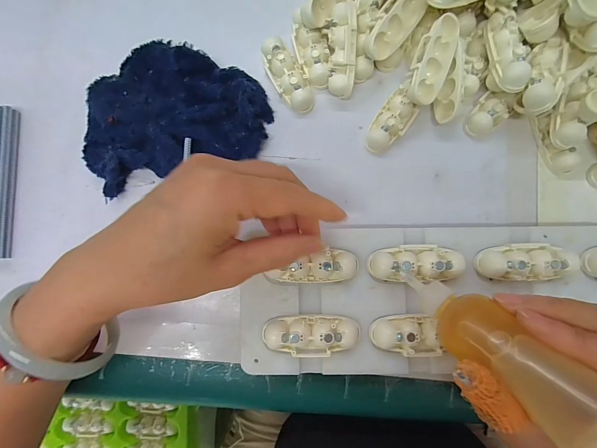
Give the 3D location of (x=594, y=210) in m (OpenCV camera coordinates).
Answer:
(0.226, -0.010, 0.240)

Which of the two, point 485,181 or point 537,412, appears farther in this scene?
point 485,181

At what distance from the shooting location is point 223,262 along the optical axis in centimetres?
15.4

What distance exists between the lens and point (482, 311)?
158mm

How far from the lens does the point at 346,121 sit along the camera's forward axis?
9.80 inches

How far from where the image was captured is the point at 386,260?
0.208 metres

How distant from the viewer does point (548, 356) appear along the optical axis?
0.137 metres

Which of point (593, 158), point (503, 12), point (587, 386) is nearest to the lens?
point (587, 386)

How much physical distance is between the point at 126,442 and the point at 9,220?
11.31 inches

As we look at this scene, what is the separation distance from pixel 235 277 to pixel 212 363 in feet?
0.363

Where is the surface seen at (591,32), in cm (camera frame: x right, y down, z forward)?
(18.1, -11.9, 19.4)

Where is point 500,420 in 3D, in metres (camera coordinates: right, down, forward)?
(0.091, 0.088, 0.141)

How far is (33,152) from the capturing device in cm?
24.5

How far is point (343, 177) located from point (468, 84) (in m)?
0.116

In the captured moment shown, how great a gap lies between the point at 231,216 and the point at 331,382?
0.161 metres

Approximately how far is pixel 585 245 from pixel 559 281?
3.0 cm

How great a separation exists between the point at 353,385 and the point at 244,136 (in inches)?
7.98

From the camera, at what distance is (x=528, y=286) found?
22.0 cm

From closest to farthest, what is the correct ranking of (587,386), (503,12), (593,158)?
(587,386)
(503,12)
(593,158)

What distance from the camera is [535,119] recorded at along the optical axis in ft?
0.795

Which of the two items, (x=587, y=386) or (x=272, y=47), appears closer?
(x=587, y=386)

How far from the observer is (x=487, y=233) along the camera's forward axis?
0.715 feet

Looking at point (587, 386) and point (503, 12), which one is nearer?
point (587, 386)
